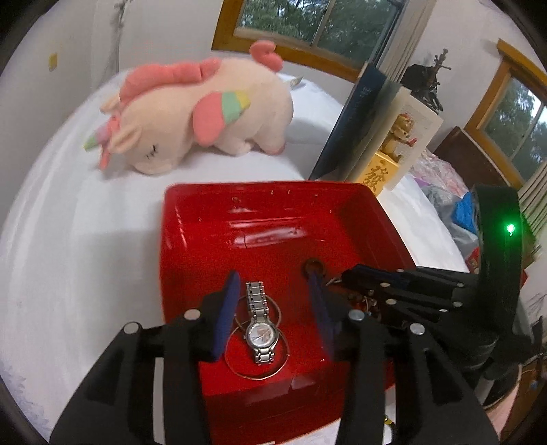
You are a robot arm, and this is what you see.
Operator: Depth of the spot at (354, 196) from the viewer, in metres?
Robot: 0.277 metres
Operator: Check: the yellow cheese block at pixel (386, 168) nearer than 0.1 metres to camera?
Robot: no
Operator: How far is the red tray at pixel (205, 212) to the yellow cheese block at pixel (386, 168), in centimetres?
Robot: 30.6 centimetres
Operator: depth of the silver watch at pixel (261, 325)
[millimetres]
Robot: 176 millimetres
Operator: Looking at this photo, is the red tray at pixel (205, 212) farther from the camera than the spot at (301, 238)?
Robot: no
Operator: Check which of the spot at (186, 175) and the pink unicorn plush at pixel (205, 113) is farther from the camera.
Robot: the spot at (186, 175)
